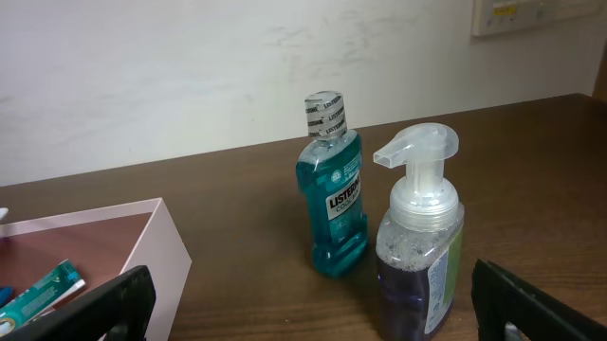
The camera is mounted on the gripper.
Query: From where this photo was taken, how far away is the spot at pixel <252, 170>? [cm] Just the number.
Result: 54.1
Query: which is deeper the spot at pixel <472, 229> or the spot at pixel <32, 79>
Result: spot at pixel <32, 79>
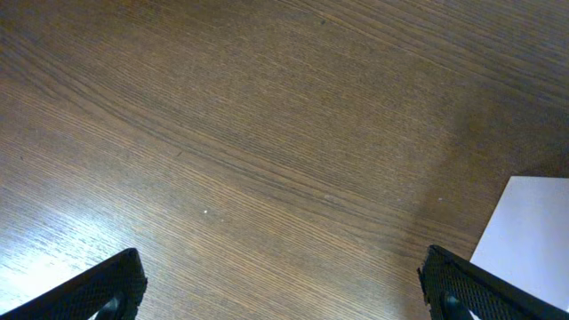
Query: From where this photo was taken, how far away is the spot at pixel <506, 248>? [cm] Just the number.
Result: 22.0
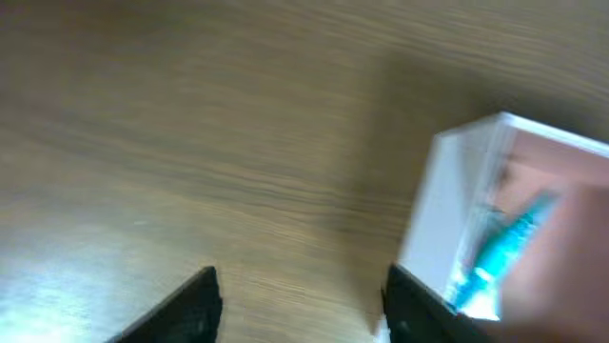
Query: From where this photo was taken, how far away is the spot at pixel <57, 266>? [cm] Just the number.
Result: 27.1
